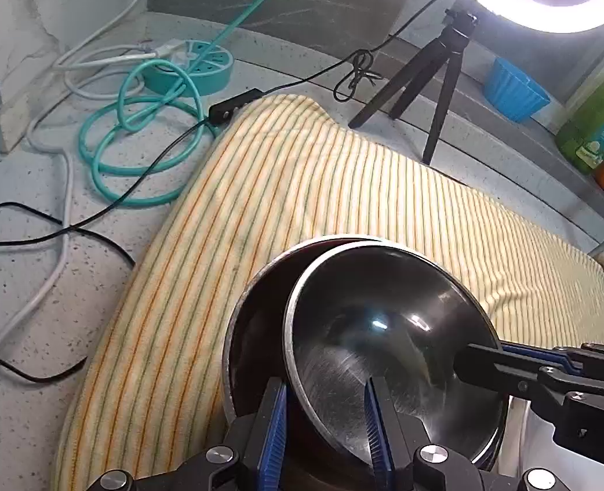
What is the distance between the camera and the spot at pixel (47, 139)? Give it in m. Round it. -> 0.29 metres
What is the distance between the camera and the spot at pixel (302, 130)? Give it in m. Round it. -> 0.34 metres
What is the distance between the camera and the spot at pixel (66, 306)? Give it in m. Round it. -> 0.21 metres
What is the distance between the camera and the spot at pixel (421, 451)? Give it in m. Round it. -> 0.07 metres
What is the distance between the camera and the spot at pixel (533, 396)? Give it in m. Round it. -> 0.11 metres
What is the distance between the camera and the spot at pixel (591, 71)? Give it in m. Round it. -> 0.44 metres
